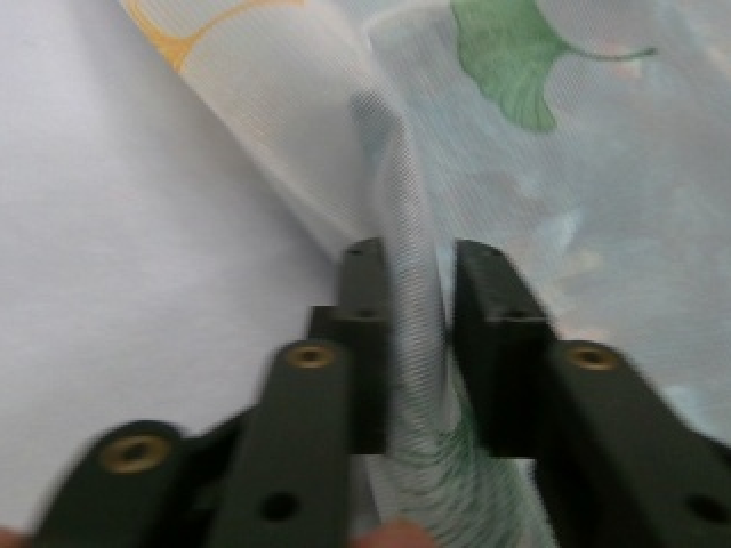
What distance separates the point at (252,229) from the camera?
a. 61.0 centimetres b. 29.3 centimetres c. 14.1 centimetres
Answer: c
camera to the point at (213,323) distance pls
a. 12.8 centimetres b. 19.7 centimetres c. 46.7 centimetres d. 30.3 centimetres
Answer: a
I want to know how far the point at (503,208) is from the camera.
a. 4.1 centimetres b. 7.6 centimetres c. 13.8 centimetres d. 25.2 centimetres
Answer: c
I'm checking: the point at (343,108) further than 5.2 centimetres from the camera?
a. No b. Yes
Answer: b
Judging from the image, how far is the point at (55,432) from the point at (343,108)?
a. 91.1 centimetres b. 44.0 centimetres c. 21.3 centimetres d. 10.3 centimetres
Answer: d
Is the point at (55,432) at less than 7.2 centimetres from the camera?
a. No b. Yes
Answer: a
